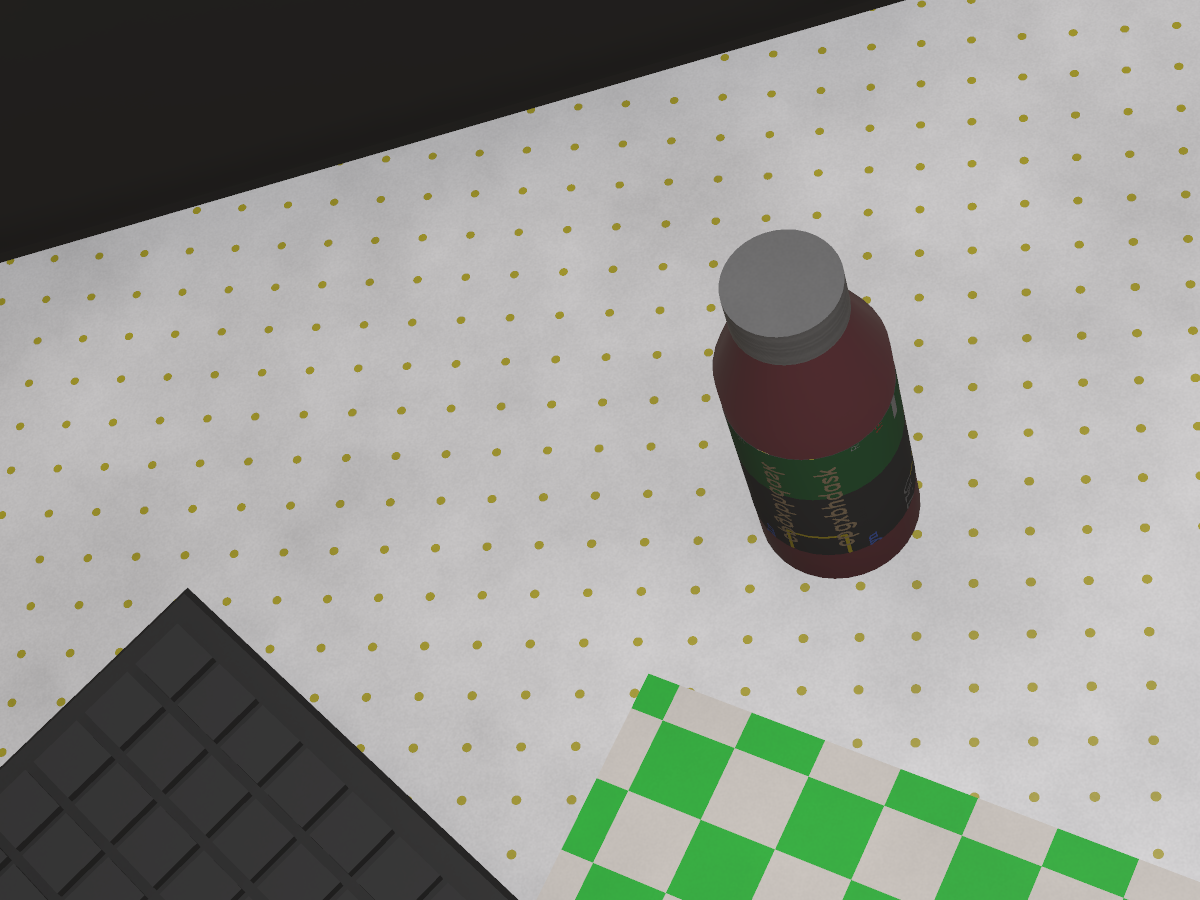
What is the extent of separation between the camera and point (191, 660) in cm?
67.1

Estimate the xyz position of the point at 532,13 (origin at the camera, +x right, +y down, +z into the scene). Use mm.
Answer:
(-19, -123, 682)

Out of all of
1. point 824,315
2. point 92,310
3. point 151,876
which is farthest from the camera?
point 92,310

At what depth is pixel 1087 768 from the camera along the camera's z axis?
2.042ft

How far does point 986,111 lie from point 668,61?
10.0 cm

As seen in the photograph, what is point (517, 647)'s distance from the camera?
672mm

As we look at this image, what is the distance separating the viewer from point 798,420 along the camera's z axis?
590mm

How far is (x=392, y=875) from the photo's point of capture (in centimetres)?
62.9

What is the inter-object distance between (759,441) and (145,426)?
220 mm

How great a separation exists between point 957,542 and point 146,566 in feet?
0.77

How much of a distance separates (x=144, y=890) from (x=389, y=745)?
7.6 cm

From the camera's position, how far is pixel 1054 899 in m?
0.61

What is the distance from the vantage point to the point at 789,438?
1.949 feet

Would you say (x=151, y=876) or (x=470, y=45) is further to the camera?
(x=470, y=45)

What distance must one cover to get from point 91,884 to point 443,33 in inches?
9.91

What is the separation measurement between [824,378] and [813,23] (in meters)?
0.20

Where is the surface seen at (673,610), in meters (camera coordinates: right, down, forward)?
(0.020, 0.044, 0.668)

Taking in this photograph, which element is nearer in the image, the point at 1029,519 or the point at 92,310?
the point at 1029,519

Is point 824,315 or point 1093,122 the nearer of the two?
point 824,315

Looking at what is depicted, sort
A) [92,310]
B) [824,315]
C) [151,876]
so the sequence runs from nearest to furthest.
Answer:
[824,315] < [151,876] < [92,310]

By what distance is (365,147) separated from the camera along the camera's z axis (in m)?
0.76

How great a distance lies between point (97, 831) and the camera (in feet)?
2.15

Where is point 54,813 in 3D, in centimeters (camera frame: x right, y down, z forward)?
(-14.8, 9.9, 65.9)
